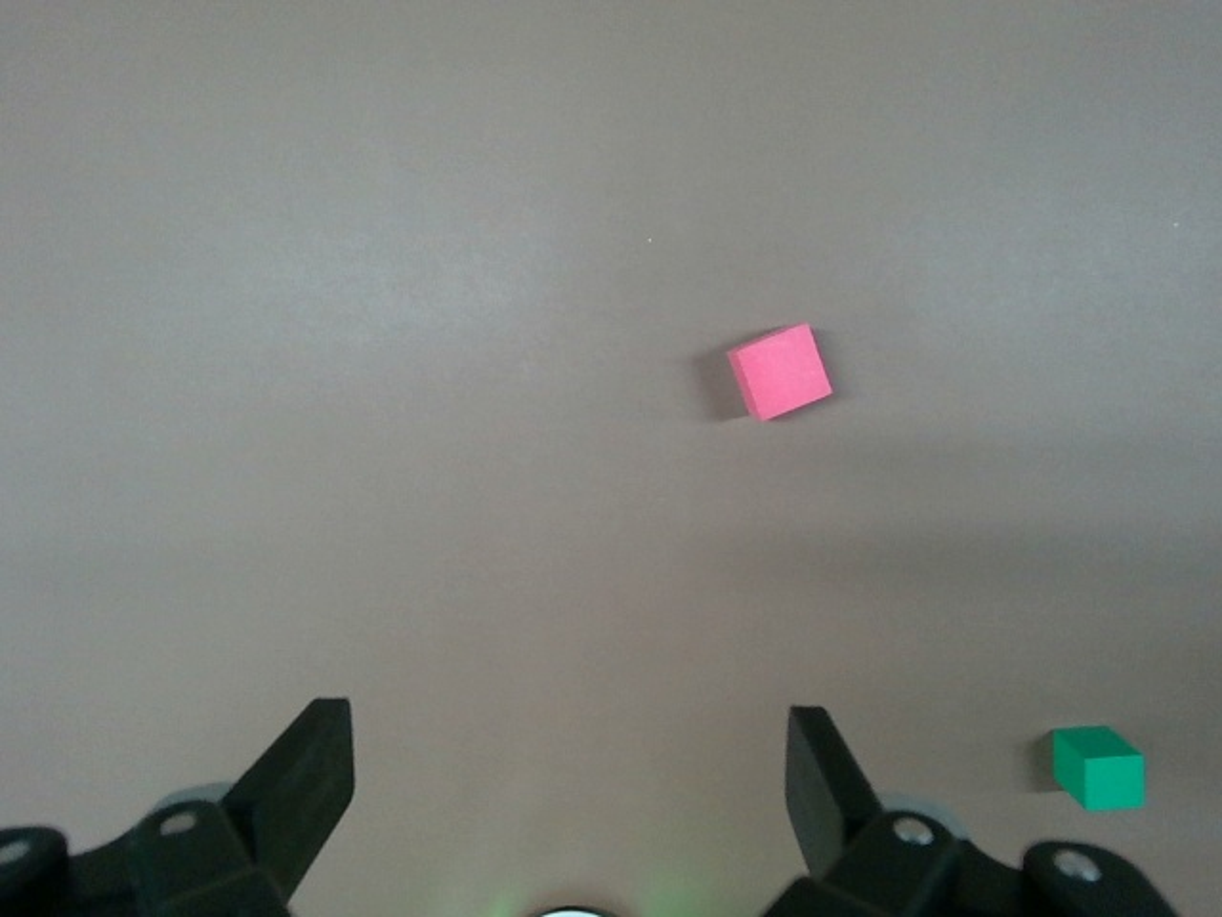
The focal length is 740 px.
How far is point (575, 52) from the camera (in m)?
0.598
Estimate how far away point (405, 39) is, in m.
0.600
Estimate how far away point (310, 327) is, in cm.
63.8
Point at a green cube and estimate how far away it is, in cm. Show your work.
Position in the image: (1096, 765)
Edge pixels: (1096, 727), (1102, 809)
Span in pixels = sqrt((1102 - 1096)^2 + (809 - 727)^2) = 82 px
True span: about 6.8 cm
Depth = focal length * true span / span in pixels = 740 * 6.8 / 82 = 61.4 cm
